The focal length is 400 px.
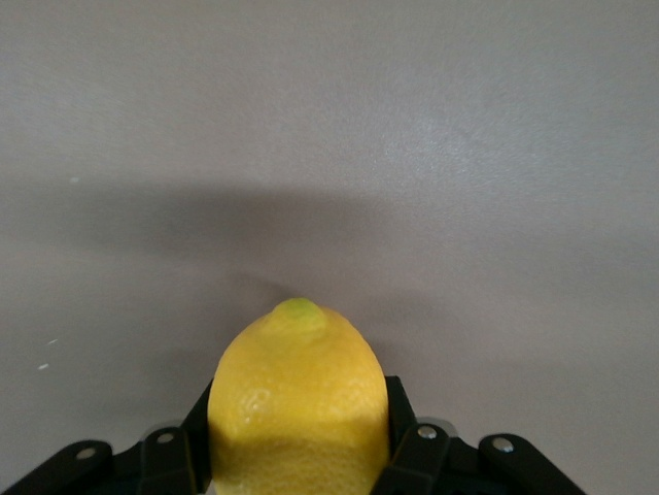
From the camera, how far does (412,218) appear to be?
0.19m

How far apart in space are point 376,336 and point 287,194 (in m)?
0.08

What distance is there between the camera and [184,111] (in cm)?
18.2

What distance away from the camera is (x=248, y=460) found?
103mm

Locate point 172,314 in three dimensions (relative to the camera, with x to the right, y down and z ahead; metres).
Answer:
(-0.080, 0.032, 0.199)

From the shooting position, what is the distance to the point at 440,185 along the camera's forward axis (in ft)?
0.60

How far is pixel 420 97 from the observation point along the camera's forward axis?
17.8 centimetres

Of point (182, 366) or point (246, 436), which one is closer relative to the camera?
point (246, 436)

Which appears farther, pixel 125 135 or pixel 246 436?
pixel 125 135

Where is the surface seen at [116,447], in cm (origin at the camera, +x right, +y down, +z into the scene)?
(-11.6, 10.7, 21.3)

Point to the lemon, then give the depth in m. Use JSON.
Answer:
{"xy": [300, 397], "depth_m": 0.106}

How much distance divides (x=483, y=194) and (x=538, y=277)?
49 millimetres

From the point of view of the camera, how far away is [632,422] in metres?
0.20

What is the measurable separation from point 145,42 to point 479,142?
15.7cm

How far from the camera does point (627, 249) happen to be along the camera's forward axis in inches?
7.36

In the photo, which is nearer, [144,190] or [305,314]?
[305,314]

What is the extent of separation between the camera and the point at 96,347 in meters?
0.20
